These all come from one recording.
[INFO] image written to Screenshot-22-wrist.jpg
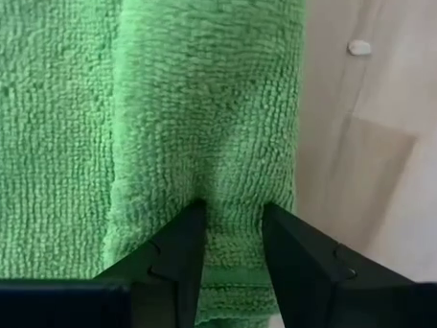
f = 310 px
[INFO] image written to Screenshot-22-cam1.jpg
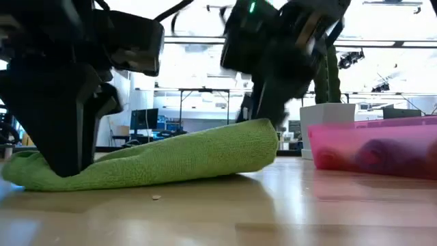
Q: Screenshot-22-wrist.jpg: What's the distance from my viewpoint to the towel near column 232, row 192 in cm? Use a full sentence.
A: The camera is separated from the towel near column 232, row 192 by 10.1 cm.
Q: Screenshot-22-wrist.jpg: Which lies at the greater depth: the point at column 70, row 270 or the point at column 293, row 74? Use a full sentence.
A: Of the pair the point at column 70, row 270 and the point at column 293, row 74, the one farther out is the point at column 70, row 270.
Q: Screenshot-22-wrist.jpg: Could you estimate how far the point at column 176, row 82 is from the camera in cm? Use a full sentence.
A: Along the camera's viewing axis, the point at column 176, row 82 is 8.9 cm out.
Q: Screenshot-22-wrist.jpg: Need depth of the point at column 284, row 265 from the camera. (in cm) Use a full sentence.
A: Seen from the camera, the point at column 284, row 265 lies at a depth of 8.5 cm.
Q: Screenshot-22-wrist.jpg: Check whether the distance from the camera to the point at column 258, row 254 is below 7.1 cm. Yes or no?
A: No.
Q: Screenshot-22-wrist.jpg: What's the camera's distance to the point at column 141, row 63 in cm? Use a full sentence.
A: In camera coordinates, the point at column 141, row 63 has a depth of 8.9 cm.
